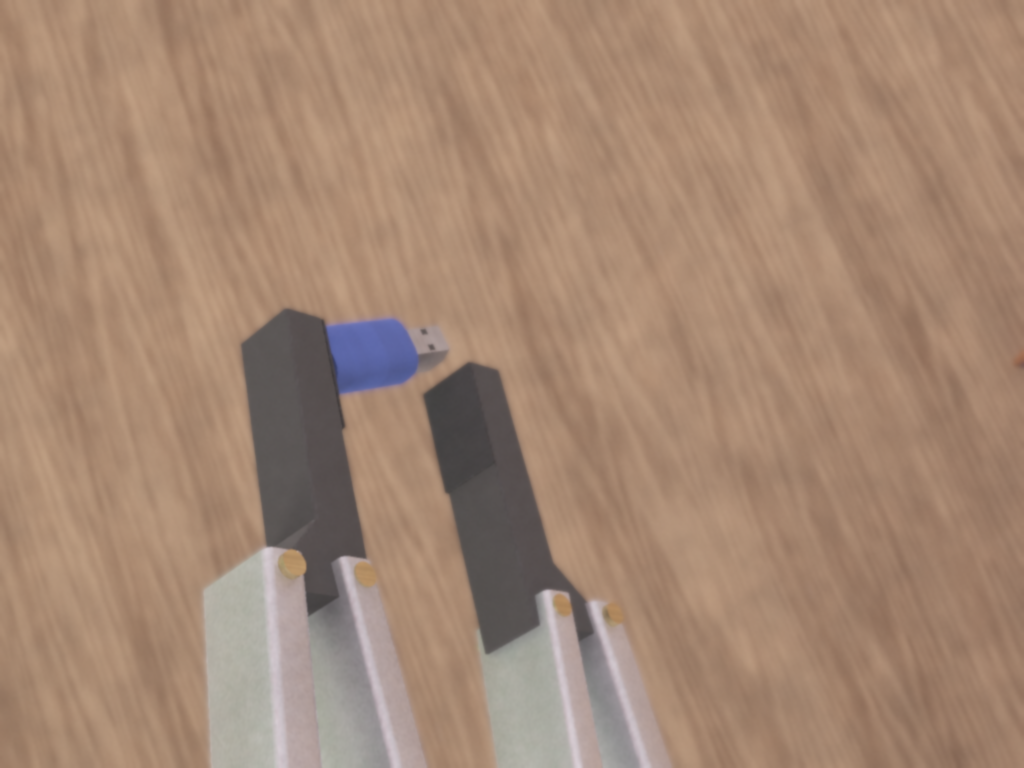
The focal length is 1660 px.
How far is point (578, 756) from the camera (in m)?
0.289
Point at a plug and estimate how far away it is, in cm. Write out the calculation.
Pixel: (383, 353)
Edge pixels: (385, 318), (396, 385)
Size in pixels = sqrt((396 - 385)^2 + (385 - 318)^2) = 68 px
True size: about 1.3 cm
Distance = focal length * true size / size in pixels = 1660 * 1.3 / 68 = 31.7 cm
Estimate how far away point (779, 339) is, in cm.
168.2
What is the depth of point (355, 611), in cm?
26.8
